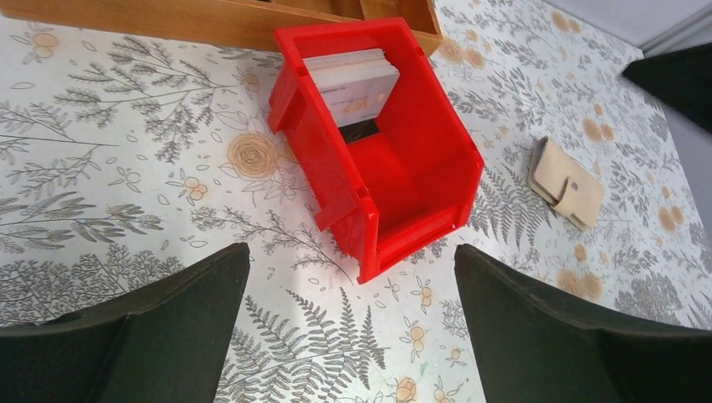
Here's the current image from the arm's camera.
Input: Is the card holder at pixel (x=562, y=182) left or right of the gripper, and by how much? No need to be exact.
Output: right 24 centimetres
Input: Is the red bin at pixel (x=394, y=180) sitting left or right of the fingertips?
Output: right
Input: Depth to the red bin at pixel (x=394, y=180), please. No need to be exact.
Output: 34 centimetres
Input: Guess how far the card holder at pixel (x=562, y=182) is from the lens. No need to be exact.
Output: 43 centimetres
